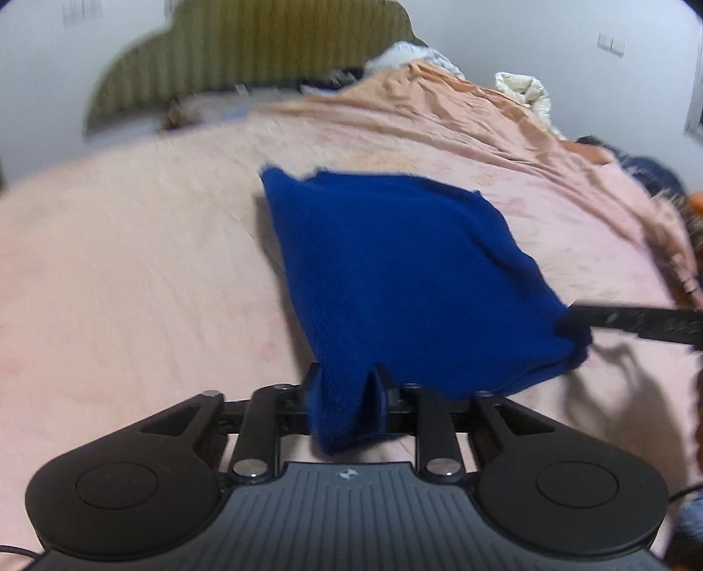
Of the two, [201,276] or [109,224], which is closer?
[201,276]

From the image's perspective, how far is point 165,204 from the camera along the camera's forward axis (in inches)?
12.83

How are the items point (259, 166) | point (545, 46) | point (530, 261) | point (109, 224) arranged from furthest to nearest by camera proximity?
point (545, 46)
point (259, 166)
point (109, 224)
point (530, 261)

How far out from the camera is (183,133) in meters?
0.547

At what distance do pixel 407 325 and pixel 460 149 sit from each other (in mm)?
426

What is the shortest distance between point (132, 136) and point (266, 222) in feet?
4.124

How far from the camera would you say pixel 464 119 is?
61.1 centimetres

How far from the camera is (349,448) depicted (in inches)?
5.66

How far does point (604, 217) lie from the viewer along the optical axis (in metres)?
0.388

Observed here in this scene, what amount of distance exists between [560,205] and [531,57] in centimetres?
173.1

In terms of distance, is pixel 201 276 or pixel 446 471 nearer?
pixel 446 471

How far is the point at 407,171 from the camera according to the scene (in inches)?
16.50

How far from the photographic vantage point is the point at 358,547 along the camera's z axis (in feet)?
0.134

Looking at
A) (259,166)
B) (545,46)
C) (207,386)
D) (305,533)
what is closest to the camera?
(305,533)

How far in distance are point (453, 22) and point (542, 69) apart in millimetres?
741

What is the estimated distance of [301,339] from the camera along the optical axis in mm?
208

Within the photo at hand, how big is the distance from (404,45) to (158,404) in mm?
991

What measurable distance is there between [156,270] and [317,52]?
158.5 cm

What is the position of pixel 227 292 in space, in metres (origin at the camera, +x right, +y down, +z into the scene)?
(-0.089, 0.003, 0.234)

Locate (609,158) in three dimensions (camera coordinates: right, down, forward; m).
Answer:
(0.554, -0.274, 0.485)

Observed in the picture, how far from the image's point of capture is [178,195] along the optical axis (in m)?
0.341

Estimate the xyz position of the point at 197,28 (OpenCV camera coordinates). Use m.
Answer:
(-0.609, -1.059, 0.919)
